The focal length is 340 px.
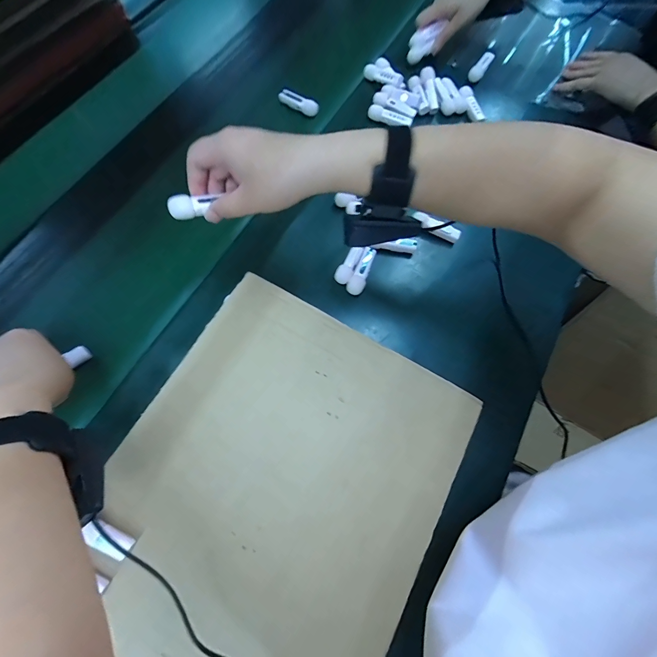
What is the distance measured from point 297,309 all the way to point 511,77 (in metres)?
0.566

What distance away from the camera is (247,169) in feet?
0.908

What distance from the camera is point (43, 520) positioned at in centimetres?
18.7

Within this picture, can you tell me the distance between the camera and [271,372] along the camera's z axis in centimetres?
35.1

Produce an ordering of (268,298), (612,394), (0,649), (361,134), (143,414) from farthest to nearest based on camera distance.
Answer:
(612,394) > (268,298) > (143,414) > (361,134) > (0,649)

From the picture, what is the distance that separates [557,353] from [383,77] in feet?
1.679

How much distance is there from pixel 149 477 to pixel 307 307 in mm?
223

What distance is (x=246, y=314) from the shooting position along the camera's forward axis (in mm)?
366

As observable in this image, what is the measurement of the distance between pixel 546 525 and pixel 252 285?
33.3 cm

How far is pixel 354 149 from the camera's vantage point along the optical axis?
0.265 metres

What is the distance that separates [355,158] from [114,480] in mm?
346

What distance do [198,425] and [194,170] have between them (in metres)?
0.238

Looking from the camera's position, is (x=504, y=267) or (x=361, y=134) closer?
(x=361, y=134)

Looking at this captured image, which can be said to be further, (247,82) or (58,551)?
(247,82)

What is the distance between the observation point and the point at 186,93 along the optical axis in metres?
0.562

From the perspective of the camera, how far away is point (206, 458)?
1.065 feet

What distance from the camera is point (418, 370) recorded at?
360mm

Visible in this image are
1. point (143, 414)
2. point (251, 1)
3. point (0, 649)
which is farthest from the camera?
point (251, 1)

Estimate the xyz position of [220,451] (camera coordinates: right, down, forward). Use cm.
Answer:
(-10.5, 12.0, 32.8)

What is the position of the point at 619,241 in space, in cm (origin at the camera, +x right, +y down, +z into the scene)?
(21.9, -6.6, 25.2)

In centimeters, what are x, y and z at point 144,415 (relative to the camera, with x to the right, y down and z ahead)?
(-17.6, 8.4, 32.1)

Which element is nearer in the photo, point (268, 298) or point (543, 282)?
point (268, 298)

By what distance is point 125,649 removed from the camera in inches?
10.49
